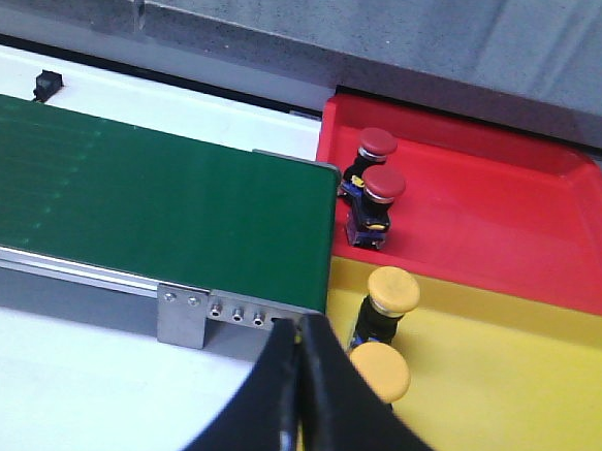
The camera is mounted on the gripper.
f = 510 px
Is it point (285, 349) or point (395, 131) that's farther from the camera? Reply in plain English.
Probably point (395, 131).
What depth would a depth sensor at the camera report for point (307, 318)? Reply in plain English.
Maybe 11.4 cm.
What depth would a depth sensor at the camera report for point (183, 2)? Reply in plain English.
About 54.1 cm from the camera.
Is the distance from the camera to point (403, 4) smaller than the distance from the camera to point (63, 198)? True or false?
false
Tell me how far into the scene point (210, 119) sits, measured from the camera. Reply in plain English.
Looks like 57.2 cm.
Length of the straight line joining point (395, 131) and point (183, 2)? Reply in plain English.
Around 27.7 cm.
